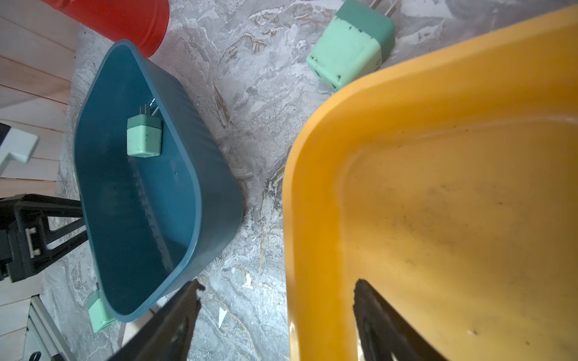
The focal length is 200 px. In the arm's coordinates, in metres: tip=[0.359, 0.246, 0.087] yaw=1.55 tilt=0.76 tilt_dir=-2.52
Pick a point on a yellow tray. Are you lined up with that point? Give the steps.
Yellow tray: pixel (430, 187)
Where the gripper would land, going straight down: (292, 286)
Offset right in the image ≈ 0.068 m
Offset up in the image ≈ 0.049 m
Image right, in the arm's axes = (cos(yaw), sin(yaw)) = (cos(1.55), sin(1.55)) = (0.021, 1.000)
Image up, in the arm's axes = (-sin(yaw), cos(yaw)) = (-1.000, 0.021)
Move = offset right × image right + offset up × image up = 0.068 × (0.021, 1.000) + 0.049 × (-1.000, 0.021) = (-0.048, 0.069) m
Goal = tip + move = (0.359, 0.246) + (-0.048, 0.069) = (0.311, 0.315) m
Length of the move = √((-0.048)² + 0.069²) = 0.084 m
Lined up (within 0.02 m)? 0.084 ≥ 0.02, so no
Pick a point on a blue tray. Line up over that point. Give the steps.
Blue tray: pixel (163, 205)
Where the gripper would land, going straight down: (292, 286)
Offset right in the image ≈ -0.213 m
Offset up in the image ≈ 0.038 m
Image right, in the arm's axes = (cos(yaw), sin(yaw)) = (cos(1.55), sin(1.55)) = (0.021, 1.000)
Image up, in the arm's axes = (-sin(yaw), cos(yaw)) = (-1.000, 0.021)
Move = offset right × image right + offset up × image up = -0.213 × (0.021, 1.000) + 0.038 × (-1.000, 0.021) = (-0.042, -0.212) m
Goal = tip + move = (0.359, 0.246) + (-0.042, -0.212) = (0.317, 0.034) m
Length of the move = √((-0.042)² + (-0.212)²) = 0.216 m
Already lined up (within 0.02 m)? 0.216 ≥ 0.02, so no
